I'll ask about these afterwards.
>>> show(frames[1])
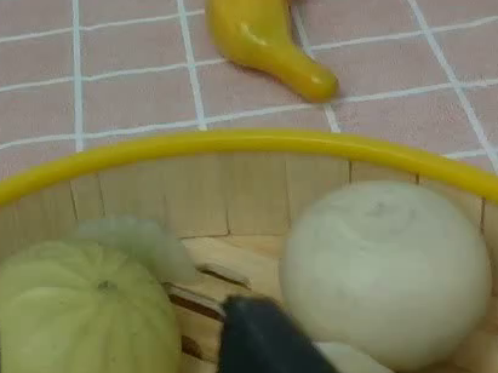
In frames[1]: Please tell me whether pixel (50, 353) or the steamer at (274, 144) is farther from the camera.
the steamer at (274, 144)
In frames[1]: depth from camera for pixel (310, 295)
29.0 cm
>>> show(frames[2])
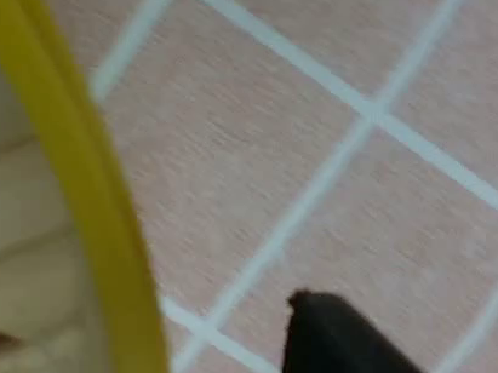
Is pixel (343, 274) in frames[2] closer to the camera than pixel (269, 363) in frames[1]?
no
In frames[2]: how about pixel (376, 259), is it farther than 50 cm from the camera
no
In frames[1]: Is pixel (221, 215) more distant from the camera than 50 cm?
no
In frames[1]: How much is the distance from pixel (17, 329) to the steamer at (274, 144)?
10.6 cm
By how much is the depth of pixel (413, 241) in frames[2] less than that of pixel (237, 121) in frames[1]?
20.3 cm
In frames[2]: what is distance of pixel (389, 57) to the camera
18.5 cm
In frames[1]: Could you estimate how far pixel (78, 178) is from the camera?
33.2 cm
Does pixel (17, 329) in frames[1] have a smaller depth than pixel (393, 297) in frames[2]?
no
